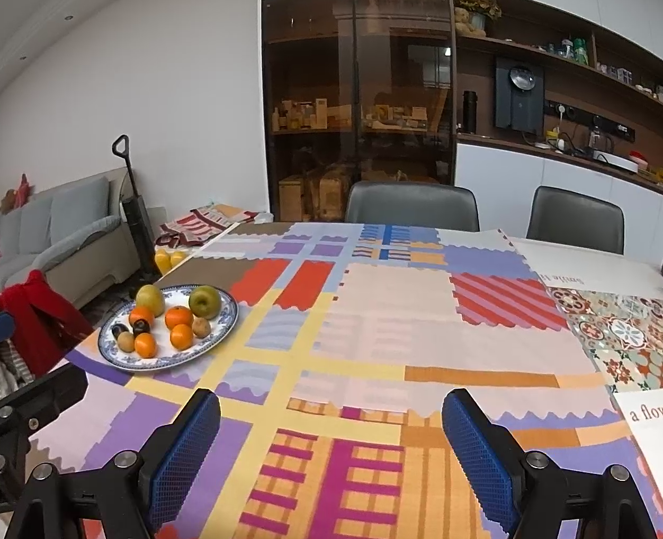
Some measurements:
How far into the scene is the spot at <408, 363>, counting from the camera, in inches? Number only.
14.1

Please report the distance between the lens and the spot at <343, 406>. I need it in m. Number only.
0.302

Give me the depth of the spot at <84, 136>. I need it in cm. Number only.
185.4

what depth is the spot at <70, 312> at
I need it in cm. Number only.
50.1

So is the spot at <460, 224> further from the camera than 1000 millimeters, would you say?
no

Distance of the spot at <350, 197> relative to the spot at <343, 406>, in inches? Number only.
26.8

